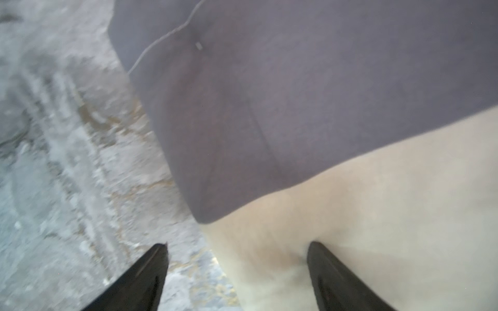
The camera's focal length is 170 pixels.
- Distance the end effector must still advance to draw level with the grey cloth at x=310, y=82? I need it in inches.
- Around 0.9 inches.
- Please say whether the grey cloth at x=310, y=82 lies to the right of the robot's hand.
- Yep.
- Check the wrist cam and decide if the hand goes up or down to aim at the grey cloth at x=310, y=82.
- Up.
